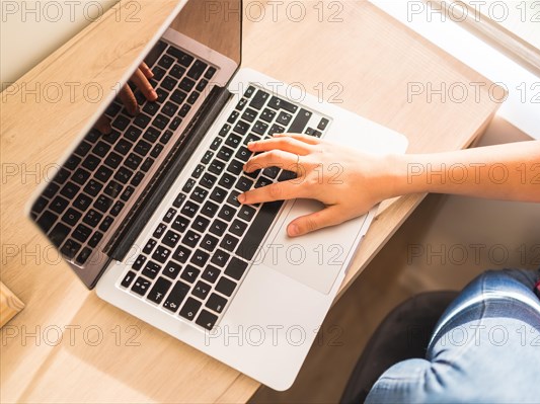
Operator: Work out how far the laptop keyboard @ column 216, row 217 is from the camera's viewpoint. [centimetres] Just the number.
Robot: 96.7
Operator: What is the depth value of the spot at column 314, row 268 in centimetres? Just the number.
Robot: 96.0
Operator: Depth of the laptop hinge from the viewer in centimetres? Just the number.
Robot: 97.3
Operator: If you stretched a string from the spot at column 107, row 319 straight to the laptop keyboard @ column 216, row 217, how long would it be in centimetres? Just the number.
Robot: 16.7
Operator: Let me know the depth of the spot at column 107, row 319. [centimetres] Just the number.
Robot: 94.0
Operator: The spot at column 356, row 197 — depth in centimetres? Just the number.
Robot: 98.0
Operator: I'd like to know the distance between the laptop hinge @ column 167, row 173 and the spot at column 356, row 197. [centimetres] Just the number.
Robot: 22.1
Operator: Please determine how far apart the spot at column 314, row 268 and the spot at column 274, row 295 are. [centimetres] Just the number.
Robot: 5.6
